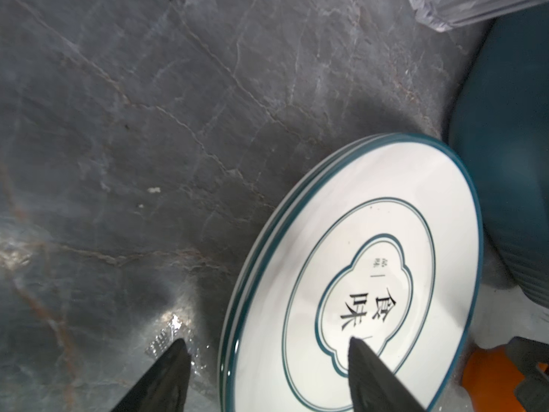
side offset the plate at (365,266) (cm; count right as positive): 6
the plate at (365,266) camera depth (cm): 15
